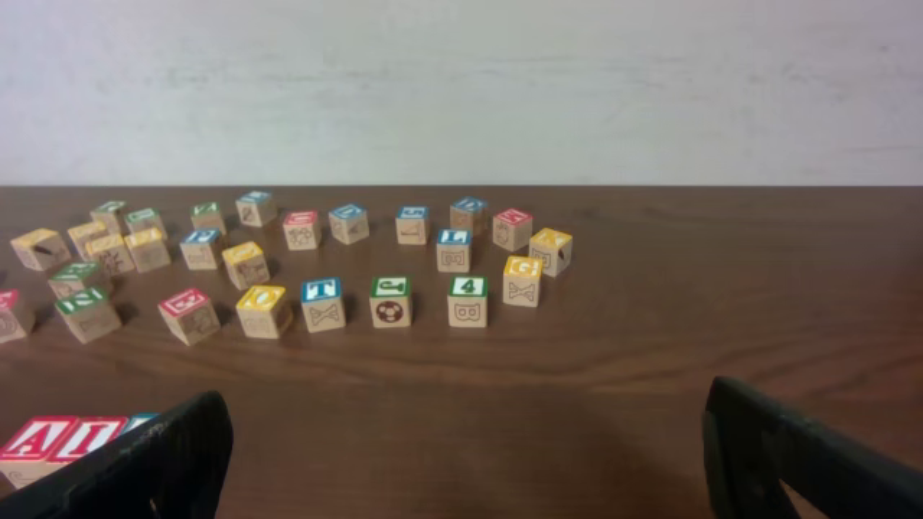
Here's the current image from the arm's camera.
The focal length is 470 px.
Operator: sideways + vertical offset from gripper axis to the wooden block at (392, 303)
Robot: Left: 5.2 centimetres, then down: 11.4 centimetres.
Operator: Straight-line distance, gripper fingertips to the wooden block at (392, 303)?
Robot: 27.8 centimetres.
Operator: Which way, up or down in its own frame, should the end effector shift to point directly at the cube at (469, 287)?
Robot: Down.
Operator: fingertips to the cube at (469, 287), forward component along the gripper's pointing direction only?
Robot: 25.5 centimetres.
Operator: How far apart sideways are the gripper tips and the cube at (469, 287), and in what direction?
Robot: Right: 0.8 centimetres.
